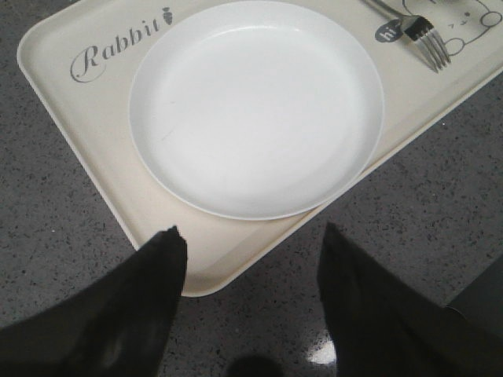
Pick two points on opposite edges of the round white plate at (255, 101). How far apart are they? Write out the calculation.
Actual span ≈ 18.3 cm
Edge pixels: (130, 110), (383, 110)
Apparent span = 383 - 130 = 253 px
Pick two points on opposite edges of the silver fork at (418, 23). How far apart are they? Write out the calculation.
Actual span ≈ 2.1 cm
Edge pixels: (407, 34), (425, 18)
Apparent span = √((425 - 407)² + (34 - 18)²) = 24 px
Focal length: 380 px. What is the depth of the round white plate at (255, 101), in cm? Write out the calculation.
Depth = focal length × actual span / apparent span = 380 × 18.3 / 253 = 27.5 cm
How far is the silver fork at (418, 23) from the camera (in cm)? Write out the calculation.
Depth = focal length × actual span / apparent span = 380 × 2.1 / 24 = 33.2 cm
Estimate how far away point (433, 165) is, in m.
0.274
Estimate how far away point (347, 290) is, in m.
0.097
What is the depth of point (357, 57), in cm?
29.9
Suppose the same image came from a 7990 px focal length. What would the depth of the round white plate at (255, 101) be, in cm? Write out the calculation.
Depth = focal length × actual span / apparent span = 7990 × 18.3 / 253 = 577.9 cm
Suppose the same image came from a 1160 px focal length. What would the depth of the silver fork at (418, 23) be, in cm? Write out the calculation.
Depth = focal length × actual span / apparent span = 1160 × 2.1 / 24 = 101.5 cm
